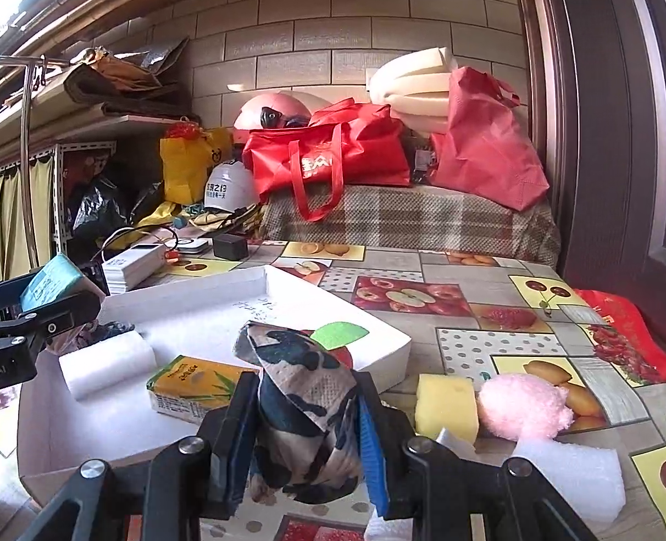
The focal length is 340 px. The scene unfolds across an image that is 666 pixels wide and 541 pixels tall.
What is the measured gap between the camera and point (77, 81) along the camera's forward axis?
591 mm

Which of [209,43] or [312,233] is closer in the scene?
[312,233]

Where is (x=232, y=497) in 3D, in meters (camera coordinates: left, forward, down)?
(0.023, 0.065, 0.054)

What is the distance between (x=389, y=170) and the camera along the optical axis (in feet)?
2.554

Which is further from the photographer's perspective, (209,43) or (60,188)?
(209,43)

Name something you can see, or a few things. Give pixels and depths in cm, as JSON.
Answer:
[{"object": "sponge", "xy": [447, 408], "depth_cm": 20.8}, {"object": "small carton", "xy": [194, 389], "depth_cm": 20.6}, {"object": "pompom", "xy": [524, 408], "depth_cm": 19.3}, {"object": "foam block", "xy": [106, 369], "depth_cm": 23.2}]

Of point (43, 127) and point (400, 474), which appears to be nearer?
point (400, 474)

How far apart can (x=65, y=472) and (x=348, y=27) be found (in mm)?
1283

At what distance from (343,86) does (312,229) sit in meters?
0.561

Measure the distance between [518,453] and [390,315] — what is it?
0.248m

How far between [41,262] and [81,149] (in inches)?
17.15

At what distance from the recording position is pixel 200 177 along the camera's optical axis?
96.8 centimetres

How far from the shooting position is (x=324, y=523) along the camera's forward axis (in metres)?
0.148

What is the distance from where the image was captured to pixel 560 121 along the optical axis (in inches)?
26.21

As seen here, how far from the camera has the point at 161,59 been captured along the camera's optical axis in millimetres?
942

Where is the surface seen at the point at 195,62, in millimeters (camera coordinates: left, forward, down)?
(517, 1071, -831)

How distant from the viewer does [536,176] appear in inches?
24.59

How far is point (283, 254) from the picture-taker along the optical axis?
2.119 ft
